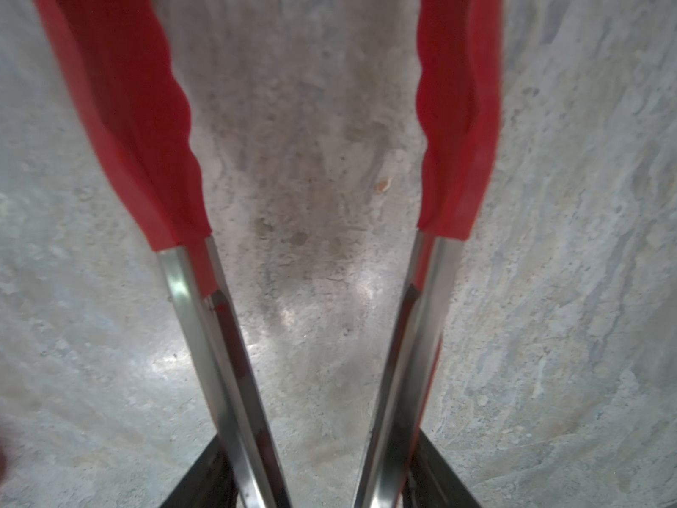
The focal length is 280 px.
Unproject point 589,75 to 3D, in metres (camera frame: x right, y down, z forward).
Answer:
(0.081, -0.054, 0.102)

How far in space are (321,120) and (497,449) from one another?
0.19m

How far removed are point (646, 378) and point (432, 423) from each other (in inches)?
4.74

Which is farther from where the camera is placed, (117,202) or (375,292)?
(375,292)

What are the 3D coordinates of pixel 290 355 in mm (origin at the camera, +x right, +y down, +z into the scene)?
(-21, 41, 120)

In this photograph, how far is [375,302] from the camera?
11.8 centimetres

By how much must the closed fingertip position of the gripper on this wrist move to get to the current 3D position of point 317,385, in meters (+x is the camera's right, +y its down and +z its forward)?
(-0.004, 0.001, 0.036)

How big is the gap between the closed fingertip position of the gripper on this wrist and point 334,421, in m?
0.05

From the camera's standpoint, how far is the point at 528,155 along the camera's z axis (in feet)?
0.35

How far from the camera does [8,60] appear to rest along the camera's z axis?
0.239ft

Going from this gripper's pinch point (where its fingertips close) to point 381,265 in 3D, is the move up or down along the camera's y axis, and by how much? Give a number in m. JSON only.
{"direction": "up", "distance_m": 0.051}

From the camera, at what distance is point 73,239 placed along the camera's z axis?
90mm

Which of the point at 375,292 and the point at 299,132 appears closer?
the point at 299,132

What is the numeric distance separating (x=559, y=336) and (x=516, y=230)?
0.06 meters

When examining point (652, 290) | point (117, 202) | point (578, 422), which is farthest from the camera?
point (578, 422)

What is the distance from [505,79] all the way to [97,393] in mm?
188

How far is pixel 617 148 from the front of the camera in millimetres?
113

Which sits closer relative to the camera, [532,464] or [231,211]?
[231,211]

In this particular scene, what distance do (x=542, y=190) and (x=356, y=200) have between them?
71 mm

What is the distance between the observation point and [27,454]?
0.379 feet

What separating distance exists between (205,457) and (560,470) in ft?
0.73

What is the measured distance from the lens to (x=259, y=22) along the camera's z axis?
81 millimetres

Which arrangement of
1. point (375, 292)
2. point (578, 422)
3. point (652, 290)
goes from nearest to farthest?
point (375, 292), point (652, 290), point (578, 422)

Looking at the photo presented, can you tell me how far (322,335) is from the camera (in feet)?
0.39

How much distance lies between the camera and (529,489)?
0.19 m

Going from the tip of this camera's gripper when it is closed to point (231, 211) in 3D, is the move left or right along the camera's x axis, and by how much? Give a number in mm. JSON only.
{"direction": "left", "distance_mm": 31}

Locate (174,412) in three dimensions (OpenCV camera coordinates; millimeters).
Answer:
(-74, 67, 121)
